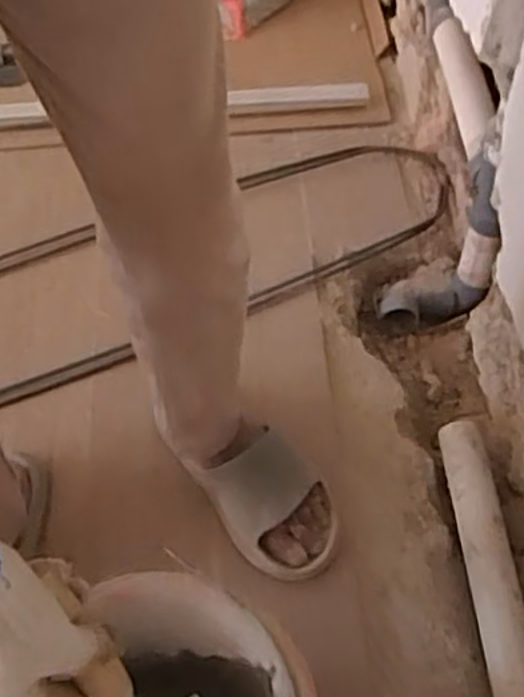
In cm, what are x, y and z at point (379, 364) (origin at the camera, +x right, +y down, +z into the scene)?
(14.6, 2.1, 100.5)

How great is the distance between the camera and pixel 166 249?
54.5 cm

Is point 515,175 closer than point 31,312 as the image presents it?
Yes

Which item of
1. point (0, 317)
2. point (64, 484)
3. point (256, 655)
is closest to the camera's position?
point (256, 655)

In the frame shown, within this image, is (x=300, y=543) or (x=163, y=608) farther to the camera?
(x=300, y=543)

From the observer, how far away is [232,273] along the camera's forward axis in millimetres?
628

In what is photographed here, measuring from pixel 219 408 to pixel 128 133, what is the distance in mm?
371

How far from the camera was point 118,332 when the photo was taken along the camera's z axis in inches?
40.74

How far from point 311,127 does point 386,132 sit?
0.374 ft

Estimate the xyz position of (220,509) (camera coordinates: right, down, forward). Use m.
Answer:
(-0.044, 0.171, 0.832)

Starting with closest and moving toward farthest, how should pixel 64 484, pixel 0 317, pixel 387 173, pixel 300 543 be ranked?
1. pixel 300 543
2. pixel 64 484
3. pixel 0 317
4. pixel 387 173

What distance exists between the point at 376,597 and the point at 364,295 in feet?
1.471

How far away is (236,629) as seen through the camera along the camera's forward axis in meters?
0.648

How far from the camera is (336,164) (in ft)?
3.994

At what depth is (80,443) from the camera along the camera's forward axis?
36.64 inches

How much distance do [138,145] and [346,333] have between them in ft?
1.912

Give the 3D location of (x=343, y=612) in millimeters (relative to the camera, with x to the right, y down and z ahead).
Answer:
(83, 269, 799)

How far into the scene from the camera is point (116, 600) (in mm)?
660

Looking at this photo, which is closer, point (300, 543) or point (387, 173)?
point (300, 543)

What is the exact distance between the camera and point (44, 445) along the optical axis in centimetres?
95.4

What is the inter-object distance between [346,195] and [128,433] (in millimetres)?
496

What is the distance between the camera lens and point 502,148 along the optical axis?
854 millimetres

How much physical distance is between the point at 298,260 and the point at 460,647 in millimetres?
545
